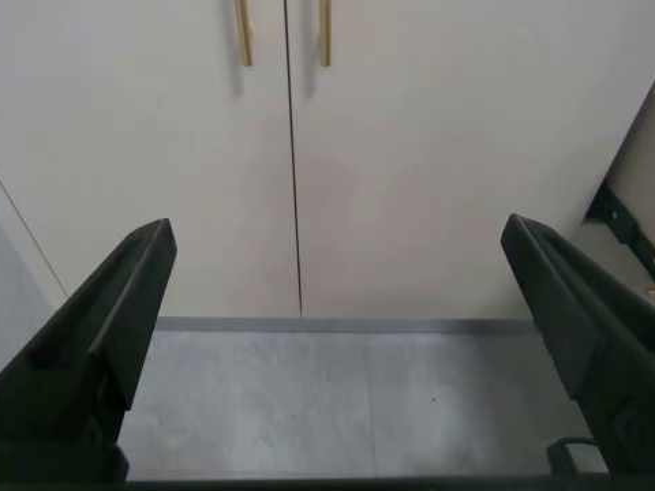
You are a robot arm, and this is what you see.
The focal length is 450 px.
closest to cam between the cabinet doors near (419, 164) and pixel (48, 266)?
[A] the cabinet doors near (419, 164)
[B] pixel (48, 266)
[A] the cabinet doors near (419, 164)
